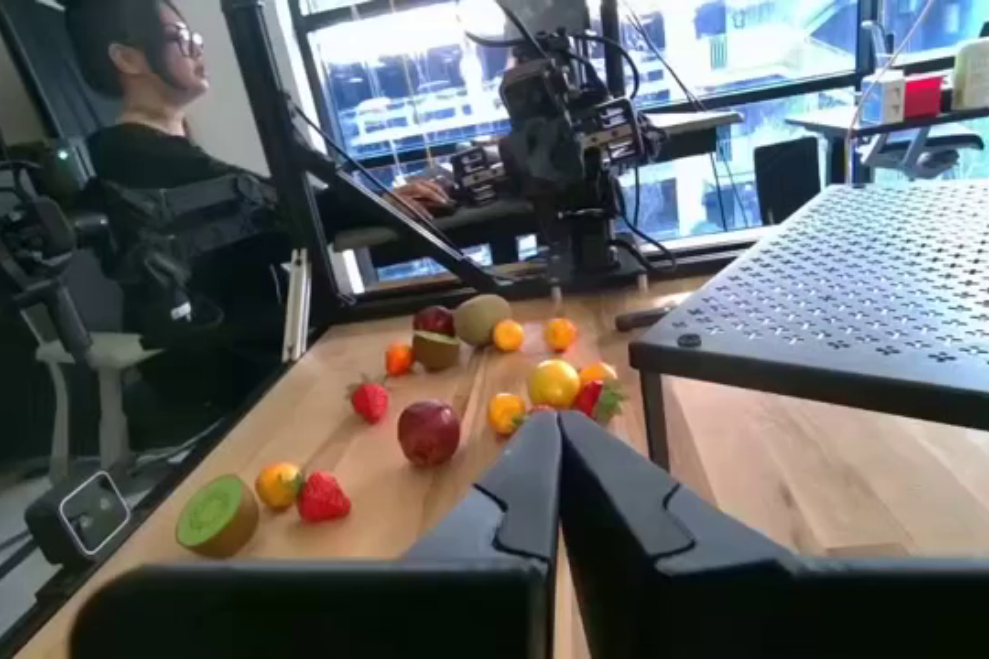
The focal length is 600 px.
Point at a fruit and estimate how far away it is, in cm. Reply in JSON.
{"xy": [429, 423], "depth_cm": 42.8}
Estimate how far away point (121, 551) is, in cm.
40.7
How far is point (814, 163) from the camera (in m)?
3.25
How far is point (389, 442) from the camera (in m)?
0.49
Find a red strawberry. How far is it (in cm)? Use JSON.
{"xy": [323, 502], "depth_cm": 39.3}
